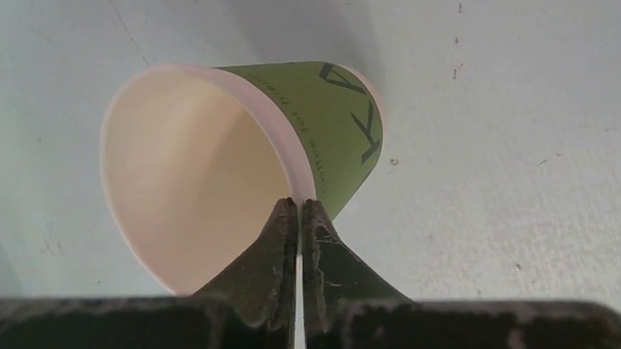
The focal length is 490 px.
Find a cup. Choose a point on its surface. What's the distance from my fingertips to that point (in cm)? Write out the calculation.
Where the fingertips would meet: at (301, 210), depth ≈ 14.9 cm
Cup: at (228, 138), depth ≈ 19.8 cm
Ahead = object depth − fingertip depth = 19.8 − 14.9 = 4.9 cm
Right of the fingertips ≈ -3.0 cm
Down from the fingertips ≈ -2.3 cm
Straight-line distance = √(ahead² + right² + down²) = √(4.9² + (-3.0)² + (-2.3)²) = 6.2 cm
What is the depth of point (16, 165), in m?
0.38
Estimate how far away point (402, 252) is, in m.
0.28
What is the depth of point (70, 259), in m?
0.39
